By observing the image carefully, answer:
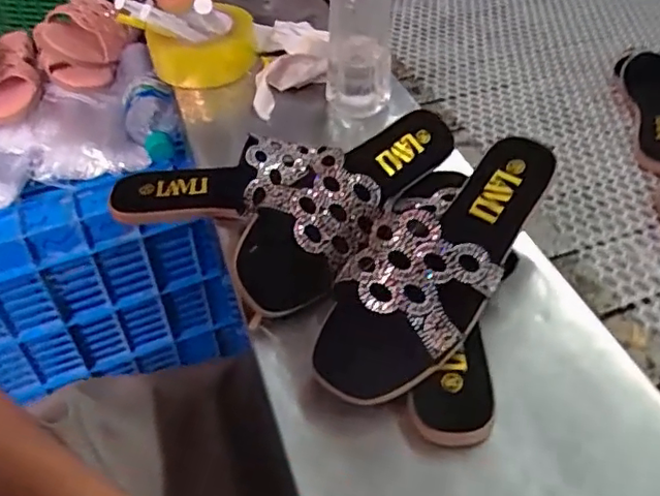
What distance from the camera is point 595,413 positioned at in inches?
15.91

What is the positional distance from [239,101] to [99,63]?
0.782ft

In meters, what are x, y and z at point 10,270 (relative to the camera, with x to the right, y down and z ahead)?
(-0.356, 0.022, 0.687)

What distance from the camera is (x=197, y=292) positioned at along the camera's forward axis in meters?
0.859

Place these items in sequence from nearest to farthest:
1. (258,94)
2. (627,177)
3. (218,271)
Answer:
1. (627,177)
2. (258,94)
3. (218,271)

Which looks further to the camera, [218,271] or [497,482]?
[218,271]

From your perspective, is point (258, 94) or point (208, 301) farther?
point (208, 301)

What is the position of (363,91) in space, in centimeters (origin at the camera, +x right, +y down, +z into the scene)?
(3.8, -17.7, 66.0)

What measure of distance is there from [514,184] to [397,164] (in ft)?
0.364

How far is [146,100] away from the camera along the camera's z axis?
2.422 feet

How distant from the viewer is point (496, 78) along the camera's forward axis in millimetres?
745

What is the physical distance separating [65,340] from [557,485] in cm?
64.2

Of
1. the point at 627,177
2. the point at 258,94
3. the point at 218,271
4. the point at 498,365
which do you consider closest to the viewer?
the point at 498,365

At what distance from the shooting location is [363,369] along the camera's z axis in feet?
1.509

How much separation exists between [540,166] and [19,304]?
621 mm

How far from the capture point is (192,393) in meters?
0.551

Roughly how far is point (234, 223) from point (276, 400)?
0.573ft

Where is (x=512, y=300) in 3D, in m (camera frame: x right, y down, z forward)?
(0.145, 0.040, 0.479)

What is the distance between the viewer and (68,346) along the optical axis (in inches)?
32.01

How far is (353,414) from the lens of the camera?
1.383ft

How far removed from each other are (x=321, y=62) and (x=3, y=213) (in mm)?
397

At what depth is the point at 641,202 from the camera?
1.869 feet

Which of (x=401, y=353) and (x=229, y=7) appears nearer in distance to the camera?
(x=401, y=353)
